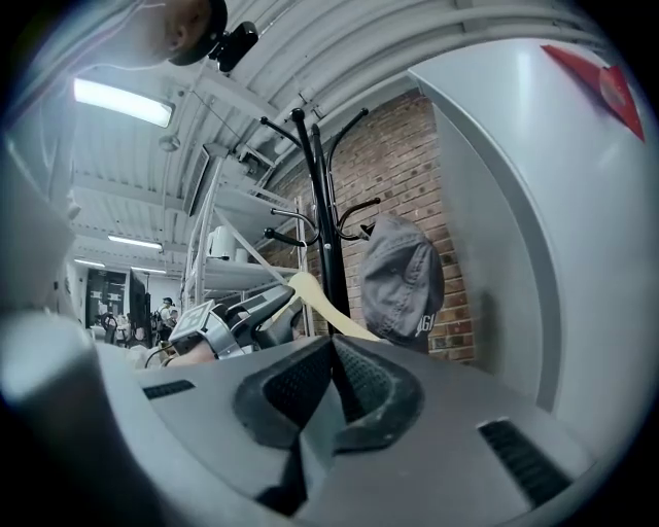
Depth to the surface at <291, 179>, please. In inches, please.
Roughly 55.7in.

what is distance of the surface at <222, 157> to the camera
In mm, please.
1223mm or so.

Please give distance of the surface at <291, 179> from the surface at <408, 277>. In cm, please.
It's about 154.1cm.

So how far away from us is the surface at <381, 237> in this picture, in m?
Depth: 0.217m.

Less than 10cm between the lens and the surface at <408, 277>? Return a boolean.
false

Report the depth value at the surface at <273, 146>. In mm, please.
Around 1261mm.

